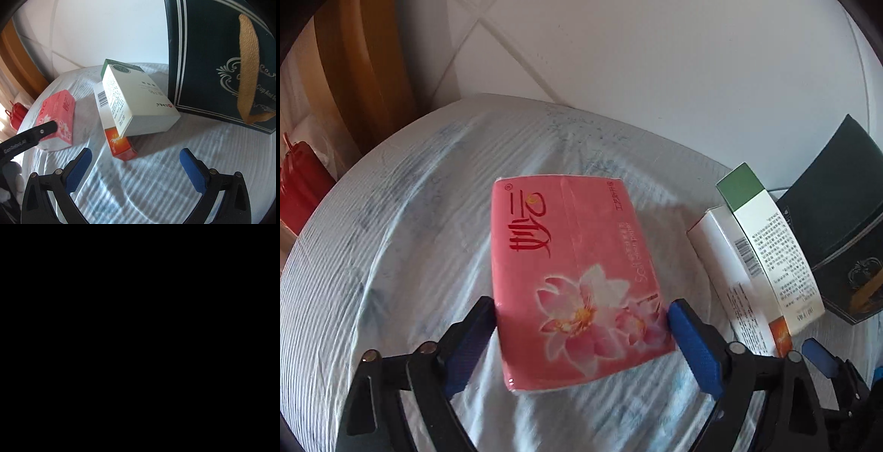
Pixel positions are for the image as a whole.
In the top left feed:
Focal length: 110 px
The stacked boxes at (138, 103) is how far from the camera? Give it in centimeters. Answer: 10.3 centimeters.
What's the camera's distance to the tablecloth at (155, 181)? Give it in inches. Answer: 4.5 inches, roughly.
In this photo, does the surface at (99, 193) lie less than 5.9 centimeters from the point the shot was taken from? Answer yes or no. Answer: no
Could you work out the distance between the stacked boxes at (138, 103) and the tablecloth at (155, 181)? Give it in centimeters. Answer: Straight line: 9.6 centimeters.
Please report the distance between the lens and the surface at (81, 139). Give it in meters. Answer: 0.163 meters from the camera.
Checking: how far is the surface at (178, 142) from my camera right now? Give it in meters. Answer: Somewhere near 0.133 meters.
